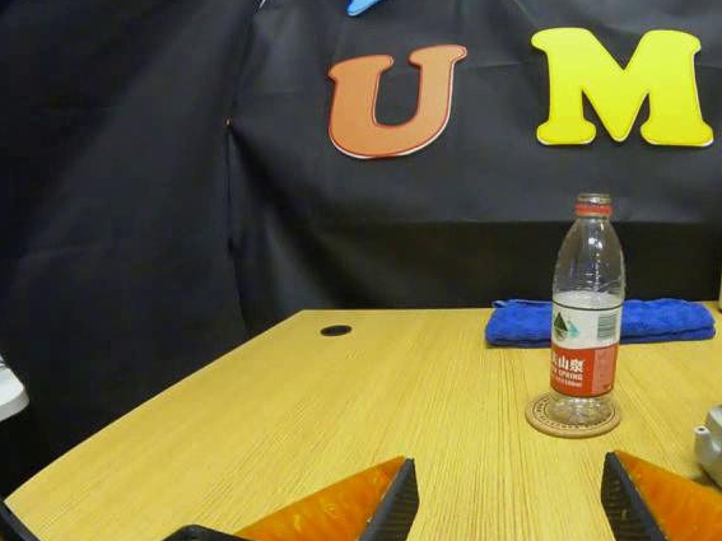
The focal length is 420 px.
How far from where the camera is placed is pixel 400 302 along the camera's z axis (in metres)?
0.794

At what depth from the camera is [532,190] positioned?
2.144 feet

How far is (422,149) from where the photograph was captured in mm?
722

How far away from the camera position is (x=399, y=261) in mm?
774

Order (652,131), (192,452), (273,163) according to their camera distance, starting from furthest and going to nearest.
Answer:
1. (273,163)
2. (652,131)
3. (192,452)

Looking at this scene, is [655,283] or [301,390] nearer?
[301,390]

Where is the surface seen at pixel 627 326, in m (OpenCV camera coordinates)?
(0.340, 0.082, 0.439)

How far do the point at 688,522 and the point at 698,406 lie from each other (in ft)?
0.974

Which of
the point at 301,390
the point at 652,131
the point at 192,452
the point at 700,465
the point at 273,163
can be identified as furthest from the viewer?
the point at 273,163

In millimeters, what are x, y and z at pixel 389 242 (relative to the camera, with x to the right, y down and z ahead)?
(52, -60, 773)

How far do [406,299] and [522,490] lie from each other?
0.576m

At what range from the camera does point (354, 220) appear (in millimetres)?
792

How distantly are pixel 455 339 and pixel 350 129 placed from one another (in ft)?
1.662

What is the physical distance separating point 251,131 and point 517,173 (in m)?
0.584

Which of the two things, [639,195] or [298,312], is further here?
[298,312]

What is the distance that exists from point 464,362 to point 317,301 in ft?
1.507

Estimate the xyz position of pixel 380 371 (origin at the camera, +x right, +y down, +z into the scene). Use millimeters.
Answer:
(19, 136, 479)

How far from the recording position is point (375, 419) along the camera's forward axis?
1.180 feet

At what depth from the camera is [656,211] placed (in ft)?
1.857

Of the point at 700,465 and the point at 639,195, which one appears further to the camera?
the point at 639,195

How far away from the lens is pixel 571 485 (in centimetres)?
21.1

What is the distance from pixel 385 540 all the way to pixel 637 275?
0.703 meters

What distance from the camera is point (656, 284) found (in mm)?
587
